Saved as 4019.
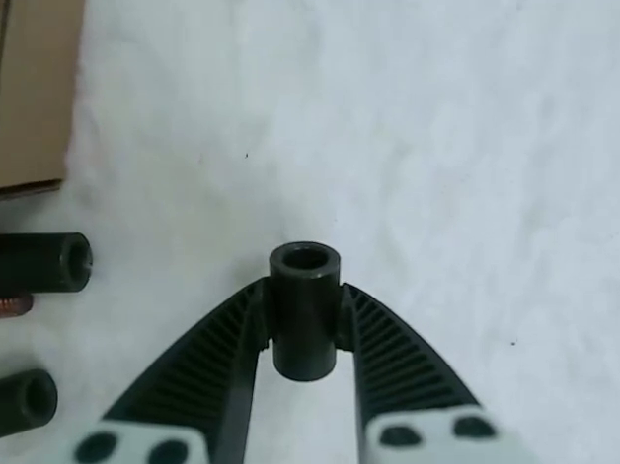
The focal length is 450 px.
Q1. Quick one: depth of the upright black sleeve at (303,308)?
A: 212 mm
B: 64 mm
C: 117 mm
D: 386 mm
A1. C

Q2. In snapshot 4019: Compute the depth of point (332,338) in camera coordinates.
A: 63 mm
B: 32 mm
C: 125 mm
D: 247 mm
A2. C

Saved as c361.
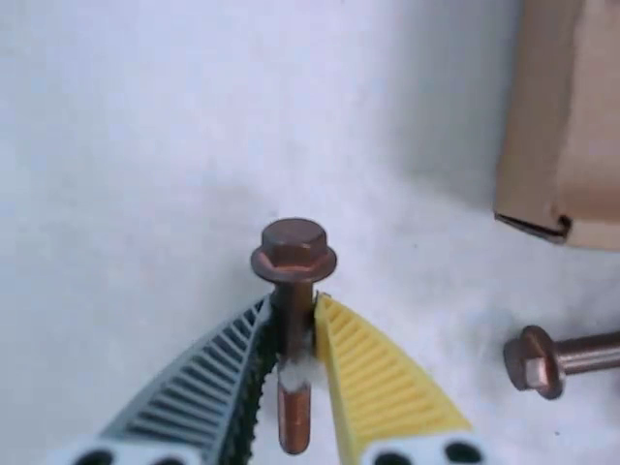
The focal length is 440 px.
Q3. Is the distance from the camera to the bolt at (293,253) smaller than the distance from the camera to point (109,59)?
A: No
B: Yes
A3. B

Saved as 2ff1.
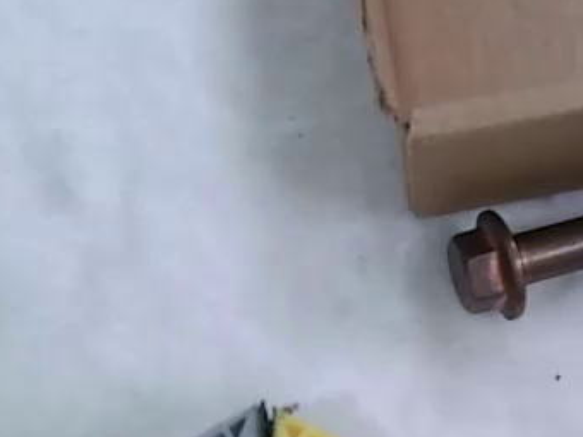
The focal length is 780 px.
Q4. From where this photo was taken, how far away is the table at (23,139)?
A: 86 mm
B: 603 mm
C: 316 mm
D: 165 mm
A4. D

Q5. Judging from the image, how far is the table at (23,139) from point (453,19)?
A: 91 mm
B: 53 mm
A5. A

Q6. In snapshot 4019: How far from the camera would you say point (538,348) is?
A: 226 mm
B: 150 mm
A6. B

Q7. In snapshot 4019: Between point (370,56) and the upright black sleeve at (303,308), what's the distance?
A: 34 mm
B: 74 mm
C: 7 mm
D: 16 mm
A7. B

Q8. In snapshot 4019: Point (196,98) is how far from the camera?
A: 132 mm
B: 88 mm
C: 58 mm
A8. A

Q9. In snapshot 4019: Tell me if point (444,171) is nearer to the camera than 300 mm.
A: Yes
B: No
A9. A

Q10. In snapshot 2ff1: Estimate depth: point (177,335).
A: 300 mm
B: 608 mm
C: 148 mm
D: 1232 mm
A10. C

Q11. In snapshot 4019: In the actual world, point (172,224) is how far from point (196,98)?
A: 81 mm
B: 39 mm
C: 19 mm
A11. B

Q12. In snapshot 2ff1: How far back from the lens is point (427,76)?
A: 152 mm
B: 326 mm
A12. A

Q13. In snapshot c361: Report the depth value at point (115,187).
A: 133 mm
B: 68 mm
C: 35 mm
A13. A

